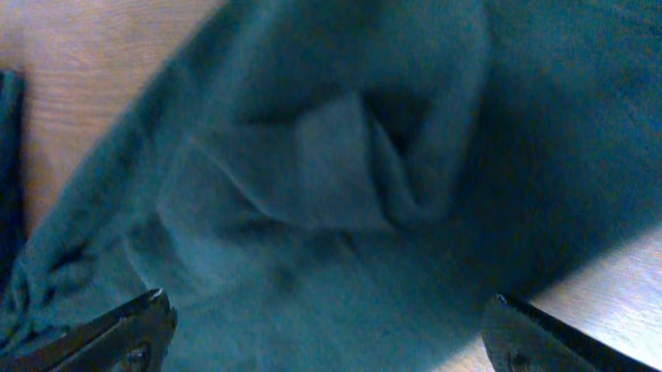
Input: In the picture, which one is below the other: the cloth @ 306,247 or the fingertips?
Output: the fingertips
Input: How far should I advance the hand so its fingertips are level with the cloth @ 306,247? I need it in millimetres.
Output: 49
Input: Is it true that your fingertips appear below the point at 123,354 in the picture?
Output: no
